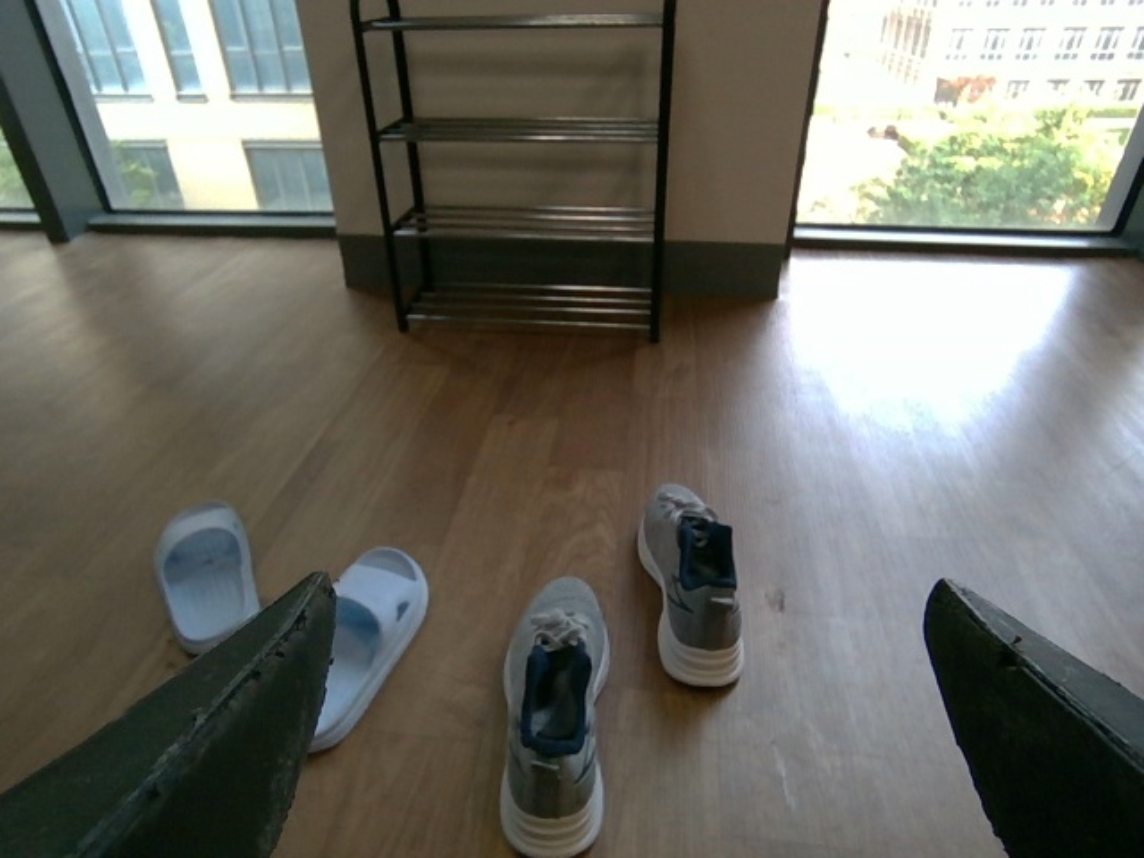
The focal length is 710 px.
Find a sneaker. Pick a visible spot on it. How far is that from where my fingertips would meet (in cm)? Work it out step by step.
Where the fingertips would meet: at (628, 597), depth ≈ 10.0 cm
Sneaker: at (685, 540), depth ≈ 70.2 cm
Forward = object depth - fingertip depth = 70.2 - 10.0 = 60.2 cm
Right of the fingertips ≈ 10.3 cm
Down from the fingertips ≈ 7.9 cm
Distance = √(forward² + right² + down²) = √(60.2² + 10.3² + 7.9²) = 61.6 cm
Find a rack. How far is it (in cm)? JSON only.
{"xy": [621, 302], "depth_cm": 155.3}
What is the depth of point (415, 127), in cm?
141.2
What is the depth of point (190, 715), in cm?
7.0
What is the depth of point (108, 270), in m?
1.76
